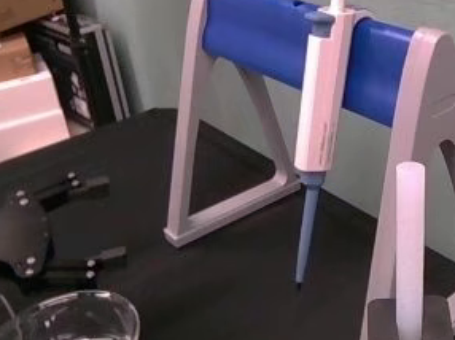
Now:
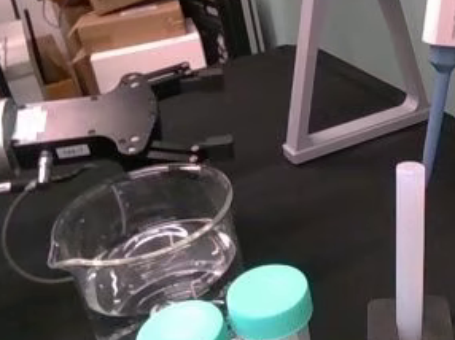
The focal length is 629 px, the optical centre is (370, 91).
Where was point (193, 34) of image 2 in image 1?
[43, 72]
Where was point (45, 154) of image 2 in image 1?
out of view
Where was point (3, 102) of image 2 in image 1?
out of view
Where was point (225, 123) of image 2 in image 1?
[101, 203]
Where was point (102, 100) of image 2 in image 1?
out of view
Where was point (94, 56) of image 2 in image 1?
out of view
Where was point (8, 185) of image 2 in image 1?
out of view
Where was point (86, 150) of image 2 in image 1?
out of view
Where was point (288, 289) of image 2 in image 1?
out of view
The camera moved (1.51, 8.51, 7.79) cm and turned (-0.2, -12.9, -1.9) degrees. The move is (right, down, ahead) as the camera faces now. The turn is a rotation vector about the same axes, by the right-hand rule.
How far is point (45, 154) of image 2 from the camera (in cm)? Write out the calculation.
In image 1: out of view, so can't triangulate
Estimated depth ~ 42.7 cm
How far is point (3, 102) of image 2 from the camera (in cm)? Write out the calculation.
In image 1: out of view, so can't triangulate
Estimated depth ~ 42.9 cm
